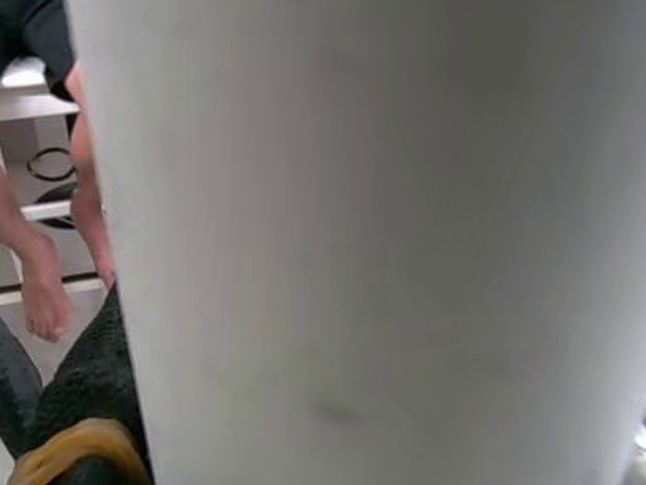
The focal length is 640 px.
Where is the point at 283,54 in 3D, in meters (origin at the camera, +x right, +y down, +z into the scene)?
(-0.003, -0.015, 0.048)

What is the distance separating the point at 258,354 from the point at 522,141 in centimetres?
2.9

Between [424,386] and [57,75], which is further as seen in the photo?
[57,75]

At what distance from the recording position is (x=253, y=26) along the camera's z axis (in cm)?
4.7

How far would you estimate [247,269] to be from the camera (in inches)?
2.16

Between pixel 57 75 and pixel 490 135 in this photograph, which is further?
pixel 57 75

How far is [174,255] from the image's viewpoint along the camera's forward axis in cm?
5.7

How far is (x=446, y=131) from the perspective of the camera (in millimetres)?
49

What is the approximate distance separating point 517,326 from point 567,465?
20 millimetres

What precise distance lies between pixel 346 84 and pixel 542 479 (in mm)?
45

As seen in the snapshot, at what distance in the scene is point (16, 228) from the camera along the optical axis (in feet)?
3.223

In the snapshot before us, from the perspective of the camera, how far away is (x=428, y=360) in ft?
0.188

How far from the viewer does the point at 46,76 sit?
92.2 cm

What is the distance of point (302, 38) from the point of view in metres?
0.047

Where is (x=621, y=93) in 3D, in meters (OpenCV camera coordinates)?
(0.023, -0.012, 0.050)

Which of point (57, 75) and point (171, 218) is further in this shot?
point (57, 75)

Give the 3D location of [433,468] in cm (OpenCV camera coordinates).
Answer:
(1.0, 2.1, 6.4)

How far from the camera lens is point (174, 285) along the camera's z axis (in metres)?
0.059

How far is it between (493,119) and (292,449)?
36 mm
